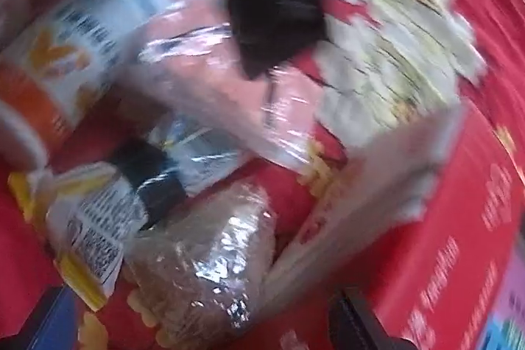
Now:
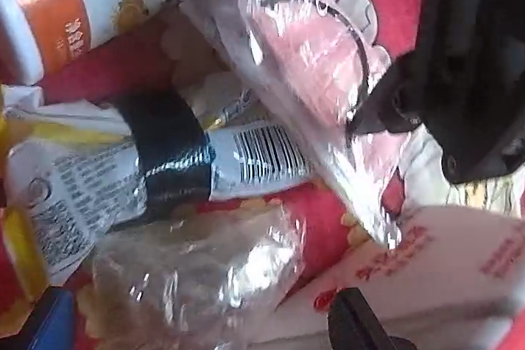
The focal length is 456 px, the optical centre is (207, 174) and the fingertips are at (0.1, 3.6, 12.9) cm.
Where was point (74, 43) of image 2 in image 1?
[59, 129]
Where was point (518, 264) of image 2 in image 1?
[428, 138]
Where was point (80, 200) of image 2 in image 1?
[102, 222]
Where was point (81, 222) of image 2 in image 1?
[108, 237]
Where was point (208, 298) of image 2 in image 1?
[210, 251]
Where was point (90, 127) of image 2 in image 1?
[92, 176]
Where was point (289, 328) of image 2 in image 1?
[285, 260]
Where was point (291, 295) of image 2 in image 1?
[283, 243]
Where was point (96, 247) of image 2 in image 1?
[124, 250]
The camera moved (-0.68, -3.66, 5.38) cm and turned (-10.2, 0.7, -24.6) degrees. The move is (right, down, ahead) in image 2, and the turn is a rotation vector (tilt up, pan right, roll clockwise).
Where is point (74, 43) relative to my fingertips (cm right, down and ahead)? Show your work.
Match in image 1: (59, 129)
Lens distortion: large, but it mostly cancels out here
With the camera's turn undone = (59, 129) rotated by (10.2, -0.7, 24.6) degrees = (98, -16)
Parallax in y = -16 - 43 = -59 px
Pixels from centre = -16 - 174 = -190 px
Depth = (focal length · move down - pixels from centre · move ahead) / parallax = (456 · (-3.66) - (-190) · 5.38) / (-59) = (-1668.96 - (-1022.2)) / (-59) = -646.76 / (-59) = 11.0 cm
Right of the camera ≈ -3.4 cm
Down from the camera ≈ -3.4 cm
From the fingertips = (right, down, depth) - fingertips = (-3.4, -3.4, 11.0) - (0.1, 3.6, 12.9) = (-3.5, -7.0, -1.9) cm
If I closed now, would that point be between the fingertips? no
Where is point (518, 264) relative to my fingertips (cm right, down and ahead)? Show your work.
Match in image 1: (428, 138)
Lens distortion: too large to triangulate
Depth by eye ≈ 12.5 cm
Right of the camera ≈ 10.4 cm
Down from the camera ≈ 3.0 cm
From the fingertips = (right, down, depth) - fingertips = (10.4, 3.0, 12.5) - (0.1, 3.6, 12.9) = (10.3, -0.6, -0.4) cm
If I closed now, would that point be between the fingertips? no
